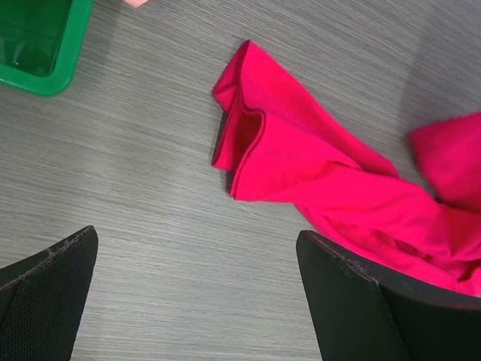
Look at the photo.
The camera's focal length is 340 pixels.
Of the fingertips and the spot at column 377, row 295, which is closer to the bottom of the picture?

The spot at column 377, row 295 is closer to the bottom edge than the fingertips.

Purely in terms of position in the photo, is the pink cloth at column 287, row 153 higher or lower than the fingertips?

The pink cloth at column 287, row 153 is higher in the photo.

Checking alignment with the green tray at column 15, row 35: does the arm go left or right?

I'm going with left.

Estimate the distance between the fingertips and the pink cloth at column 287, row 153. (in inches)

7.0 in, roughly.

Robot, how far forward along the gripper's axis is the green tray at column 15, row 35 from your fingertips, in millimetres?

Estimated 169 mm.

